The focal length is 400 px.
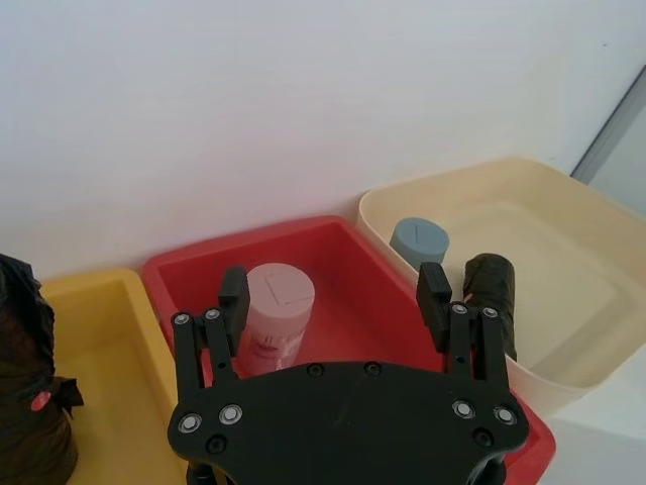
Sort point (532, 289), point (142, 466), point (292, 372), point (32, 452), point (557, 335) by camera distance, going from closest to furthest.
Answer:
1. point (292, 372)
2. point (32, 452)
3. point (142, 466)
4. point (557, 335)
5. point (532, 289)

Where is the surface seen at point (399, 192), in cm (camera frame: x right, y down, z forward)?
(8.8, -5.9, 45.5)

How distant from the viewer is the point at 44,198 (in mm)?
216

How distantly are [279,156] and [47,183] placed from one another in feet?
0.51

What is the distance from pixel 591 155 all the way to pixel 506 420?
0.80 meters

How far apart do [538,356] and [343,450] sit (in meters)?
0.40

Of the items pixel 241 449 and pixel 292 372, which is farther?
pixel 292 372

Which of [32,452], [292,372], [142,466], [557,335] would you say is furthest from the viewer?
[557,335]

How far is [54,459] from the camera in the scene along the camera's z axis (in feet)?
0.68

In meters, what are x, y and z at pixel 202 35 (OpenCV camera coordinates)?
(-0.067, -0.116, 0.220)

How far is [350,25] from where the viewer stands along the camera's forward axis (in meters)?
0.28

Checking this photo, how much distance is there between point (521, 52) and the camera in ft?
1.43

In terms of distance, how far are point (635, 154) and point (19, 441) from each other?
2.876ft

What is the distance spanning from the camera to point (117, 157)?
0.23 metres

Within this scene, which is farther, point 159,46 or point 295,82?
point 295,82

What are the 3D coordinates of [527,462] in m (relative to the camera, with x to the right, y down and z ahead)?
(0.124, 0.132, 0.237)

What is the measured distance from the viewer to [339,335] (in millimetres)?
371

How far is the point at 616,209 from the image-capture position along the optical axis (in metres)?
0.55

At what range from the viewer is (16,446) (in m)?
0.17

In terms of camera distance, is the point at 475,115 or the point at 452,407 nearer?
the point at 452,407

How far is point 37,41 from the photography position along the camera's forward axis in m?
0.18

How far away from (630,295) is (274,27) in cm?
57.0

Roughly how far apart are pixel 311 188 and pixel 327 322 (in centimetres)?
12.8
